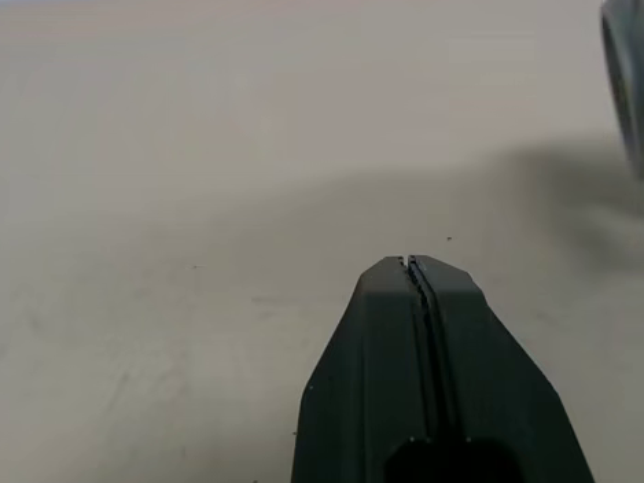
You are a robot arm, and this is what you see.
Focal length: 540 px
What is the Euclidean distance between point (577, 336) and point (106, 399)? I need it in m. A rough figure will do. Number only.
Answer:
0.14
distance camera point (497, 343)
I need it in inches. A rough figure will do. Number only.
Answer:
3
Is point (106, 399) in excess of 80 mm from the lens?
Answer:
yes
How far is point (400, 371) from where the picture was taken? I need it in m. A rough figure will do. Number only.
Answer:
0.06
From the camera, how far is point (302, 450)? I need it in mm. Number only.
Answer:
62
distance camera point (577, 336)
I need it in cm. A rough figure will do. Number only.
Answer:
16
